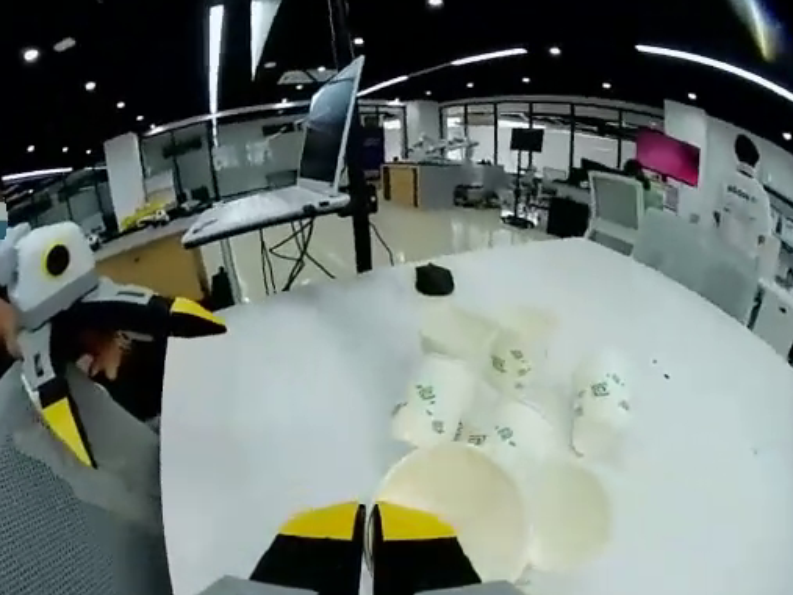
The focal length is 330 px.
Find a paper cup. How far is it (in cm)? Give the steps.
Pixel: (427, 418)
Endpoints: (407, 391), (462, 415)
Size in the image = √((462 - 407)² + (415 - 391)²) = 60 px
Real size ≈ 4.6 cm
Depth = focal length × real size / size in the image = 330 × 4.6 / 60 = 25.3 cm
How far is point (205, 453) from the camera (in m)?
0.28
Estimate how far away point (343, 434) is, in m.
0.30
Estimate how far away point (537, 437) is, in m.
0.20
